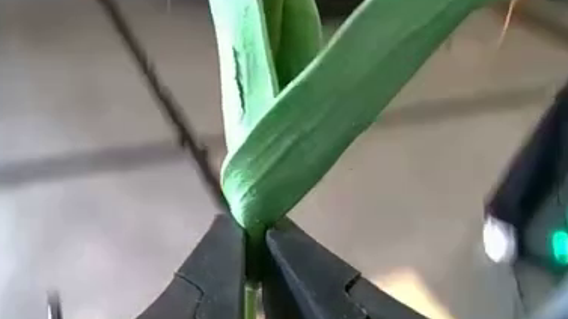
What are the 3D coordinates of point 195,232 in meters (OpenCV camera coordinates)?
(-0.305, 0.248, 1.643)

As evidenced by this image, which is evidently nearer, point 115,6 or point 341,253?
point 341,253

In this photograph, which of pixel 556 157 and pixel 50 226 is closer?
pixel 50 226

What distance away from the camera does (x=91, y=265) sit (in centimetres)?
143.1

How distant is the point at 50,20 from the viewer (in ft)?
8.745

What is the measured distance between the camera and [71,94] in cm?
213.3

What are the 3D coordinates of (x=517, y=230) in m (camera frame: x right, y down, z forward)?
(0.841, 0.261, 1.915)

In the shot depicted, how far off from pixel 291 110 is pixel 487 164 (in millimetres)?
2525

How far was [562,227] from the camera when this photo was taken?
5.754ft

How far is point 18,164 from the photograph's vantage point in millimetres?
1701

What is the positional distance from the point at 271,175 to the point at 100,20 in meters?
3.037

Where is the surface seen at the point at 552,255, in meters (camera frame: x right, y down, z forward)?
(0.902, 0.326, 1.801)

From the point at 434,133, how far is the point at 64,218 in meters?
1.826

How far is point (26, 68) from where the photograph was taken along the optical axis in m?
2.218

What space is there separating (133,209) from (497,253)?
1.347 m

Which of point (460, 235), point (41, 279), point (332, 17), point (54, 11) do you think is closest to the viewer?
point (41, 279)

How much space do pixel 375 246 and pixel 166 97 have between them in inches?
46.46

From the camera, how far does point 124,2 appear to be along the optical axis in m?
3.071

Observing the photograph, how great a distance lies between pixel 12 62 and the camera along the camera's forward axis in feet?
7.343

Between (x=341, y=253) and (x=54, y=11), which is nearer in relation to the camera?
(x=341, y=253)

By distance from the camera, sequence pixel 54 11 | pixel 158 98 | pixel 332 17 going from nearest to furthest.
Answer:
pixel 158 98 → pixel 54 11 → pixel 332 17

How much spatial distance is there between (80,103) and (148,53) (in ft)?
2.069

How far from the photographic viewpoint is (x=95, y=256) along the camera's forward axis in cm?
146.1
